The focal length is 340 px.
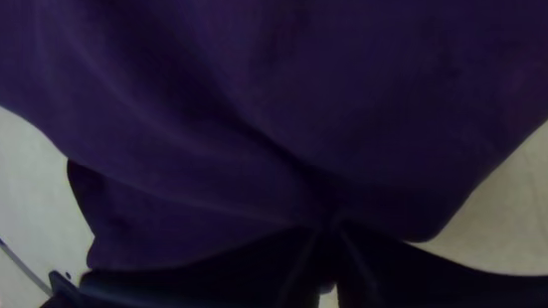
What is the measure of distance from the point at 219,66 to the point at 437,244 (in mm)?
107

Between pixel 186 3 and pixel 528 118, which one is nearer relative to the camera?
pixel 528 118

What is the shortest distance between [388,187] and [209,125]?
68mm

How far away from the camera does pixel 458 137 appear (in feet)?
0.32

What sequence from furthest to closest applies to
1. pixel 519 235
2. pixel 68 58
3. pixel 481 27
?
1. pixel 68 58
2. pixel 519 235
3. pixel 481 27

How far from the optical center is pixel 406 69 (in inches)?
3.87

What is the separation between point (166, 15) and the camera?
12.2 cm

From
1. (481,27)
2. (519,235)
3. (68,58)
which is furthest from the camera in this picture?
(68,58)

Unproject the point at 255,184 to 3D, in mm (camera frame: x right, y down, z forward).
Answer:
(-7, 11, 126)

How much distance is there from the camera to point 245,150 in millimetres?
124

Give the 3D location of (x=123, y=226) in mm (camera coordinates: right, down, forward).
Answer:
(-78, 37, 162)

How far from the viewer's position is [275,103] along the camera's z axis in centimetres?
11.5

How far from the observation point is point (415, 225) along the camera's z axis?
11.3cm

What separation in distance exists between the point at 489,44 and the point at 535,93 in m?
0.02

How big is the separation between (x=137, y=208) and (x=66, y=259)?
4.74 inches

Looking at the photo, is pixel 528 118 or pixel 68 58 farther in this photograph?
pixel 68 58

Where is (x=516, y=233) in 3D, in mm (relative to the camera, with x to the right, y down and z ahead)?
(95, 34, 109)

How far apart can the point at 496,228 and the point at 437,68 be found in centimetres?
7.0

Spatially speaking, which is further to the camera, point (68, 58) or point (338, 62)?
point (68, 58)

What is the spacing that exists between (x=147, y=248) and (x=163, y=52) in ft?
0.31

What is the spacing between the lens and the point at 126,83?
0.424 feet

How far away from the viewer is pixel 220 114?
0.410 ft

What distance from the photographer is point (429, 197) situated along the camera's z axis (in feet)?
0.35
